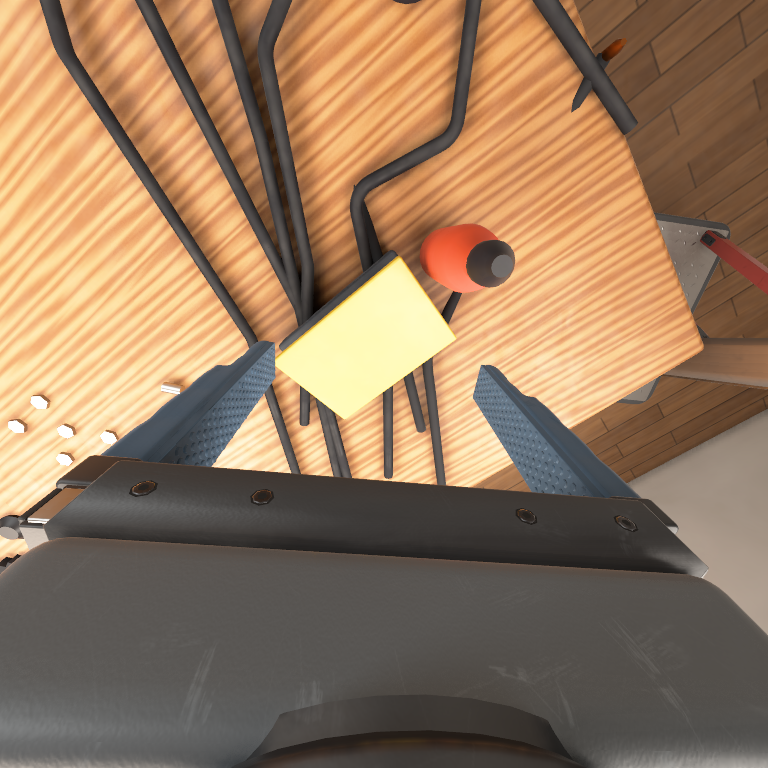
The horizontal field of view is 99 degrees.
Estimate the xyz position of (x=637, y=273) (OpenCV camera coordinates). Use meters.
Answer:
(0.354, -0.154, 0.454)

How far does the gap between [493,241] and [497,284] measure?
1.29 inches

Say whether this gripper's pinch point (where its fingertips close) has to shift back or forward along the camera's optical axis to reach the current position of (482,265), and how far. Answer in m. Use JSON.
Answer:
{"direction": "forward", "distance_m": 0.043}

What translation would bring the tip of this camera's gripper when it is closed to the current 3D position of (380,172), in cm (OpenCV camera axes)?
(0.0, -24.0, 17.3)

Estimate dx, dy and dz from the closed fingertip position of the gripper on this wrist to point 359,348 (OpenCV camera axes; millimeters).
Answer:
(-27, -37, 205)

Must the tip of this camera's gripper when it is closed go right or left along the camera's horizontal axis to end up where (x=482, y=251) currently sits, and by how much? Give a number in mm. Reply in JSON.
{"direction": "right", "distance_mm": 80}

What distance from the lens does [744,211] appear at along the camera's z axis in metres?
1.105

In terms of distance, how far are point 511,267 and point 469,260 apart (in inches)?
1.41

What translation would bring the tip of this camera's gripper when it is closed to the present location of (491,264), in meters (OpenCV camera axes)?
(0.083, -0.080, 0.033)

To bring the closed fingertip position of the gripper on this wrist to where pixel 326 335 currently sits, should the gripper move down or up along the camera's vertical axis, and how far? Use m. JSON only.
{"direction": "up", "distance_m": 0.050}

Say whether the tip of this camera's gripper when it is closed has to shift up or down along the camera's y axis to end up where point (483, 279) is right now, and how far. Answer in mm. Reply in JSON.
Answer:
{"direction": "up", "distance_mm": 75}

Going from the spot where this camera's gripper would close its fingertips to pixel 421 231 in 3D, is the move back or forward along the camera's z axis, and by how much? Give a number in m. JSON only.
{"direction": "forward", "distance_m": 0.216}

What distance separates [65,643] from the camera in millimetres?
42

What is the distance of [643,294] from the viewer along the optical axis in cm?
46.6

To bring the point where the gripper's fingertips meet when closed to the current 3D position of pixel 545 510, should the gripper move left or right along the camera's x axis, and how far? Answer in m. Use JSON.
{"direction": "right", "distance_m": 0.041}

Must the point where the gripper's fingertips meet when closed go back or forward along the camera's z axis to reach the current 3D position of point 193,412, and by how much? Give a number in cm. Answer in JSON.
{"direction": "back", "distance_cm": 9.3}

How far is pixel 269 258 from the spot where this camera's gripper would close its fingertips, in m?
0.293

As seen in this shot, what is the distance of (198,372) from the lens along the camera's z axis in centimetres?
49.1

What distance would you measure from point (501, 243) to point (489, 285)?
0.032 meters

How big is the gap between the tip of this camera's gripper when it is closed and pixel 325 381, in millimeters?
236
